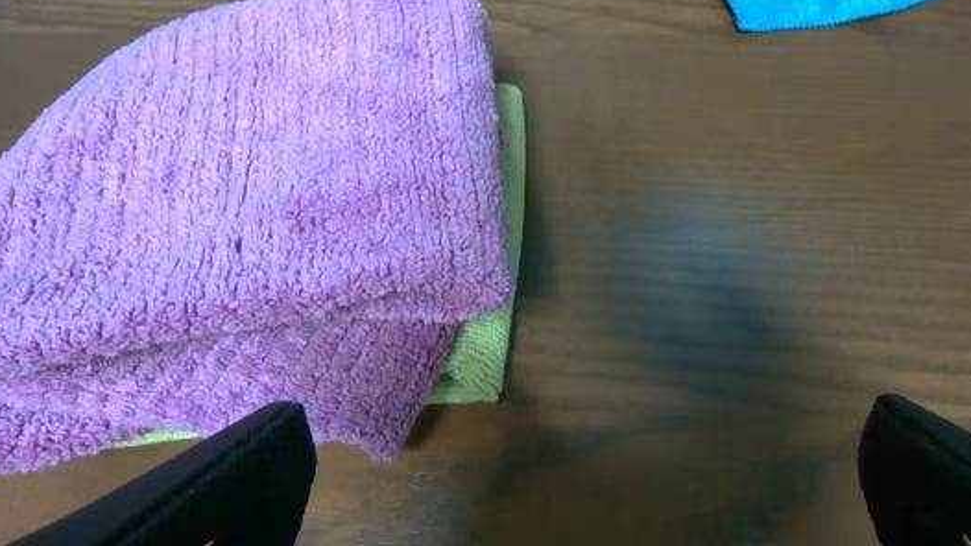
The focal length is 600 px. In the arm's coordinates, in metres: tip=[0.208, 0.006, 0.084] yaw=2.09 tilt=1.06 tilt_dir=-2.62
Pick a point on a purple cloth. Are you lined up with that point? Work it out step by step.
Purple cloth: at (244, 257)
Going straight down, the gripper lands at: (572, 516)
Error right in the image ≈ -0.084 m
Error up in the image ≈ 0.052 m
Image right, in the arm's axes = (cos(yaw), sin(yaw)) = (cos(2.09), sin(2.09)) = (-0.496, 0.868)
Image up, in the arm's axes = (-sin(yaw), cos(yaw)) = (-0.868, -0.496)
Move = error right * image right + error up * image up = -0.084 * (-0.496, 0.868) + 0.052 * (-0.868, -0.496) = (-0.003, -0.099) m
Goal = tip + move = (0.208, 0.006) + (-0.003, -0.099) = (0.205, -0.093) m
Distance to move = sqrt((-0.003)^2 + (-0.099)^2) = 0.099 m
Lined up (within 0.02 m)? 0.099 >= 0.02, so no
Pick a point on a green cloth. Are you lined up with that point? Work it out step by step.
Green cloth: at (469, 382)
Going straight down, the gripper lands at: (572, 516)
Error right in the image ≈ -0.032 m
Error up in the image ≈ 0.037 m
Image right, in the arm's axes = (cos(yaw), sin(yaw)) = (cos(2.09), sin(2.09)) = (-0.496, 0.868)
Image up, in the arm's axes = (-sin(yaw), cos(yaw)) = (-0.868, -0.496)
Move = error right * image right + error up * image up = -0.032 * (-0.496, 0.868) + 0.037 * (-0.868, -0.496) = (-0.016, -0.046) m
Goal = tip + move = (0.208, 0.006) + (-0.016, -0.046) = (0.192, -0.040) m
Distance to move = sqrt((-0.016)^2 + (-0.046)^2) = 0.049 m
Lined up (within 0.02 m)? 0.049 >= 0.02, so no
